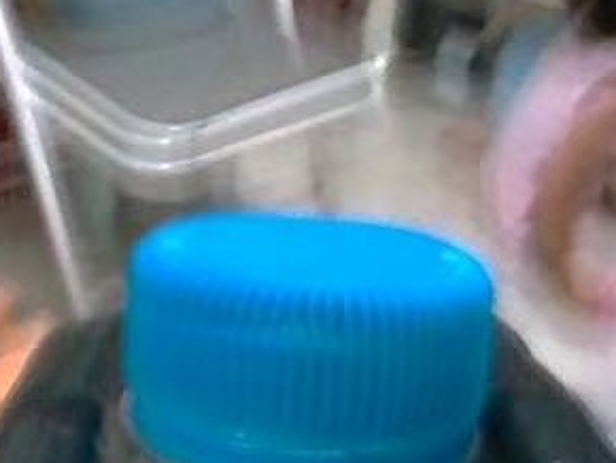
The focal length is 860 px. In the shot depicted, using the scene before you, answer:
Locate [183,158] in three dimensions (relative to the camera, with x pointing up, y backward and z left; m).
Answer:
(0.071, -0.855, 0.124)

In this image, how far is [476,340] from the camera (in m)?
0.07

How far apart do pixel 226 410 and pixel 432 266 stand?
0.02 m

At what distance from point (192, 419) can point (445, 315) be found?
0.067 feet

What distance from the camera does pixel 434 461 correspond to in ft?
0.22

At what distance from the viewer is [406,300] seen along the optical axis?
6.3 cm

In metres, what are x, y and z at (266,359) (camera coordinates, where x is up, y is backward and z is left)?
(-0.009, -0.062, 0.003)

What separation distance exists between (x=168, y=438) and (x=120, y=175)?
0.81 meters

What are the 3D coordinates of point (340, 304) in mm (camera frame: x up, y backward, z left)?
(-5, -62, -2)

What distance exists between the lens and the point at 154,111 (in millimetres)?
911

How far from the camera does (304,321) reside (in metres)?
0.06

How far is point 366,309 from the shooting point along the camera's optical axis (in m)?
0.06

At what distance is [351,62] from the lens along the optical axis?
41.90 inches

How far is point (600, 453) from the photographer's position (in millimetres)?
71

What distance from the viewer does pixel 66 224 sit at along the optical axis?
3.084ft
